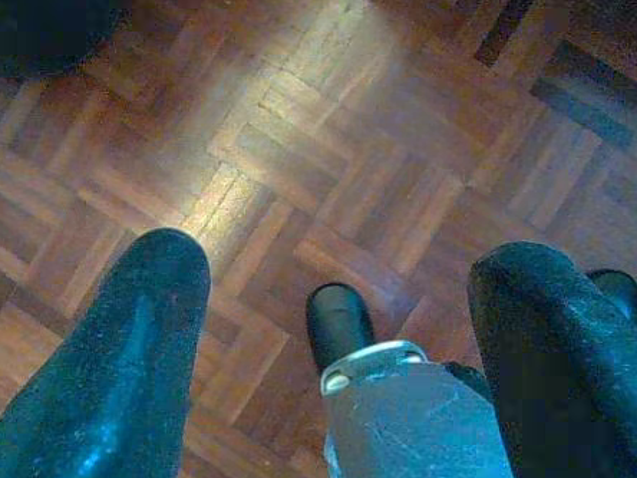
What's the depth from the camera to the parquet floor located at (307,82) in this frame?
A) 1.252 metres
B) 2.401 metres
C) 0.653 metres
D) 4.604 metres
C
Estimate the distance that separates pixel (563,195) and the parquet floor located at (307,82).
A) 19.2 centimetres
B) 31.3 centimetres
B
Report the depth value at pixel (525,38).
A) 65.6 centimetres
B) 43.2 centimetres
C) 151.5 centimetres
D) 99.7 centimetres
A
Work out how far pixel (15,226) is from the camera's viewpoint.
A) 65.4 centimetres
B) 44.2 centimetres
A
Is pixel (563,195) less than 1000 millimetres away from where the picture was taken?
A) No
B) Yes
B
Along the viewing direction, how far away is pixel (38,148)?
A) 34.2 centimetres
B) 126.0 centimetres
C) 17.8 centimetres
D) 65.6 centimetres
D
